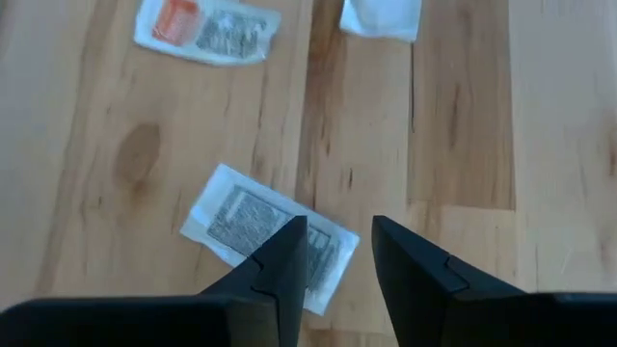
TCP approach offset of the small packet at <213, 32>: 5 cm
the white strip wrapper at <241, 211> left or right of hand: left
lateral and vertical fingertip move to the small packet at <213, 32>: left: 5 cm, up: 7 cm
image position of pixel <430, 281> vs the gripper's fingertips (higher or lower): lower
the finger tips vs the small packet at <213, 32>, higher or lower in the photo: lower
